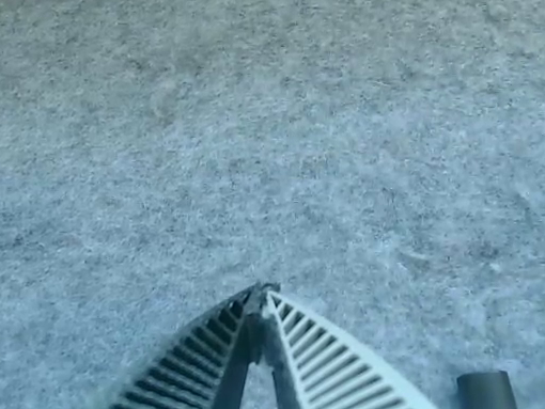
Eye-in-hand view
Relative to the camera, the spot at (x=359, y=395) sits at a depth of 8.7 centimeters.
The depth at the black sleeve at (x=493, y=406) is 16.2 centimeters.
Measured from the camera, the spot at (x=320, y=57) sits behind the spot at (x=385, y=155) by 3.8 centimeters.
Between the spot at (x=475, y=251) and the spot at (x=17, y=22), the object deeper in the scene is the spot at (x=17, y=22).
The depth of the spot at (x=205, y=59) is 28.0 centimeters.
Measured from the camera, the spot at (x=355, y=46) is 26.9 centimeters away.
distance from the spot at (x=17, y=22) to the black sleeve at (x=493, y=406) is roughly 34.2 centimeters
